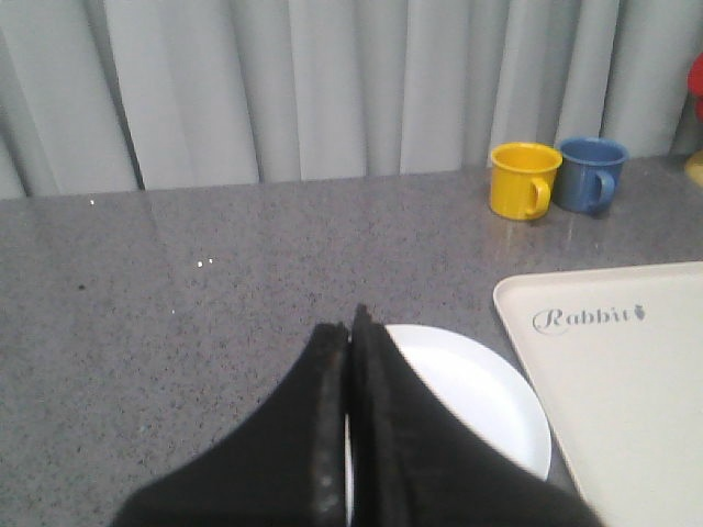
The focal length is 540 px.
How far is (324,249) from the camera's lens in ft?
1.92

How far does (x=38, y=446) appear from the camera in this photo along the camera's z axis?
15.36 inches

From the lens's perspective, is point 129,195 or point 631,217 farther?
point 129,195

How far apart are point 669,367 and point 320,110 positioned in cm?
46.0

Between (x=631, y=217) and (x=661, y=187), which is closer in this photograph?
(x=631, y=217)

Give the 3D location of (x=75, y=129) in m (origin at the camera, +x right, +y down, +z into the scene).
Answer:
(-0.337, -0.134, 0.661)

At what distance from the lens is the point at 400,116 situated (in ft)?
2.28

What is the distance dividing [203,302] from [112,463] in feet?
0.56

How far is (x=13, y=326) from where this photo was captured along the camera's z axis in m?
0.50

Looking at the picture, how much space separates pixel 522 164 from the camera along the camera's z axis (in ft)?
2.07

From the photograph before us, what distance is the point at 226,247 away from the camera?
596 mm

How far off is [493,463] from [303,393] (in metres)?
0.03

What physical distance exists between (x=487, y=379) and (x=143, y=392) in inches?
10.58

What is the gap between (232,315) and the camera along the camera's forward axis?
0.50 m

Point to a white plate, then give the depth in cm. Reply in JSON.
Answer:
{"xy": [483, 396], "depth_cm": 40.7}

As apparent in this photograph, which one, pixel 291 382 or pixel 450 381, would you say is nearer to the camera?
pixel 291 382

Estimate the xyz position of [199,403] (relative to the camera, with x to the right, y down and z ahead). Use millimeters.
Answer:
(-118, 126, 416)

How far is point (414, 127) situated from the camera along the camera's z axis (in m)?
0.69
